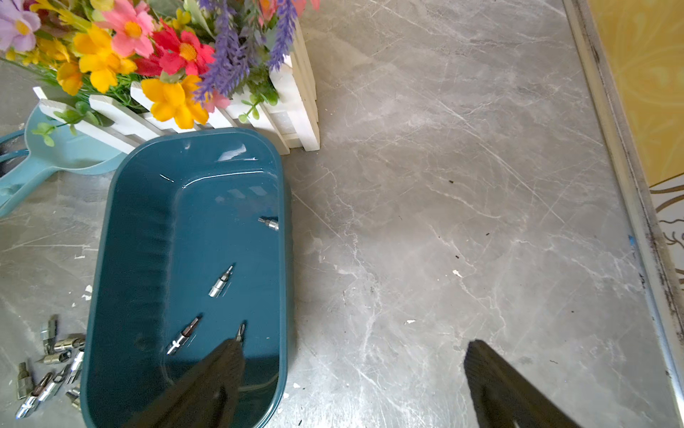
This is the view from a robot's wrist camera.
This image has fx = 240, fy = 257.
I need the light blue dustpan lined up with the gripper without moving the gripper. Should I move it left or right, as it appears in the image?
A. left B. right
B.
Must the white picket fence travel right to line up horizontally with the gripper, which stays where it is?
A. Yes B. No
A.
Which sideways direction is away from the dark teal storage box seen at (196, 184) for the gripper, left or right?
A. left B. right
B.
